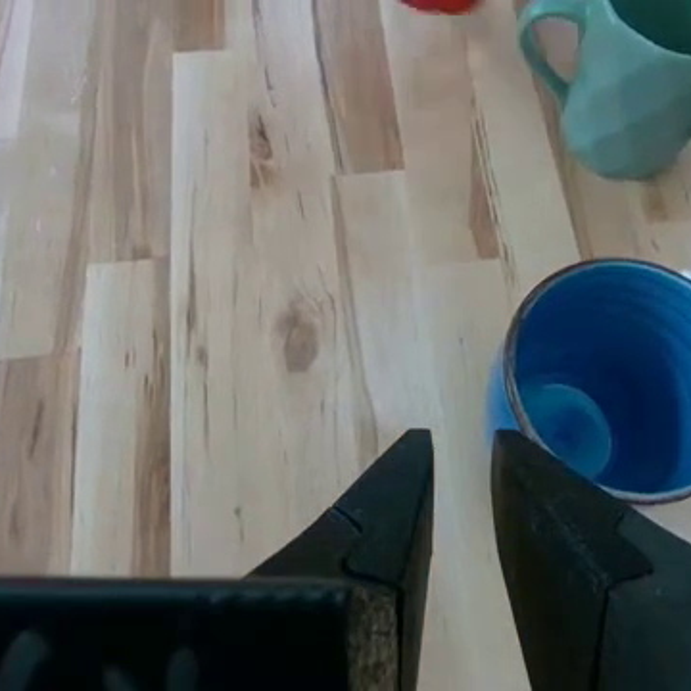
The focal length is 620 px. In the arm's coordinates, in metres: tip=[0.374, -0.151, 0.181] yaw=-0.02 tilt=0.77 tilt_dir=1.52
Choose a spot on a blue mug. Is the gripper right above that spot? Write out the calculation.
Blue mug: at (624, 377)
Where the gripper would land: (426, 563)
Offset right in the picture ≈ 0.088 m
Offset up in the picture ≈ 0.076 m
Picture right, in the arm's axes = (cos(yaw), sin(yaw)) = (cos(-0.02), sin(-0.02)) = (1.000, -0.020)
Picture up, in the arm's axes = (-sin(yaw), cos(yaw)) = (0.020, 1.000)
Move = offset right × picture right + offset up × picture up = 0.088 × (1.000, -0.020) + 0.076 × (0.020, 1.000) = (0.090, 0.074) m
New position = tip + move = (0.374, -0.151) + (0.090, 0.074) = (0.464, -0.077) m
Distance to move = √(0.090² + 0.074²) = 0.117 m
Lined up (within 0.02 m)? 0.117 ≥ 0.02, so no
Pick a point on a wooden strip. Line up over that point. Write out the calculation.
Wooden strip: at (121, 505)
Where the gripper would land: (426, 563)
Offset right in the picture ≈ -0.141 m
Offset up in the picture ≈ 0.024 m
Picture right, in the arm's axes = (cos(yaw), sin(yaw)) = (cos(-0.02), sin(-0.02)) = (1.000, -0.020)
Picture up, in the arm's axes = (-sin(yaw), cos(yaw)) = (0.020, 1.000)
Move = offset right × picture right + offset up × picture up = -0.141 × (1.000, -0.020) + 0.024 × (0.020, 1.000) = (-0.141, 0.027) m
New position = tip + move = (0.374, -0.151) + (-0.141, 0.027) = (0.233, -0.124) m
Distance to move = √((-0.141)² + 0.027²) = 0.144 m
Already lined up (within 0.02 m)? 0.144 ≥ 0.02, so no
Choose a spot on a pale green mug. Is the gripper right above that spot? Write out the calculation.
Pale green mug: at (620, 106)
Where the gripper would land: (426, 563)
Offset right in the picture ≈ 0.097 m
Offset up in the picture ≈ 0.211 m
Picture right, in the arm's axes = (cos(yaw), sin(yaw)) = (cos(-0.02), sin(-0.02)) = (1.000, -0.020)
Picture up, in the arm's axes = (-sin(yaw), cos(yaw)) = (0.020, 1.000)
Move = offset right × picture right + offset up × picture up = 0.097 × (1.000, -0.020) + 0.211 × (0.020, 1.000) = (0.101, 0.209) m
New position = tip + move = (0.374, -0.151) + (0.101, 0.209) = (0.475, 0.058) m
Distance to move = √(0.101² + 0.209²) = 0.232 m
Lined up (within 0.02 m)? 0.232 ≥ 0.02, so no
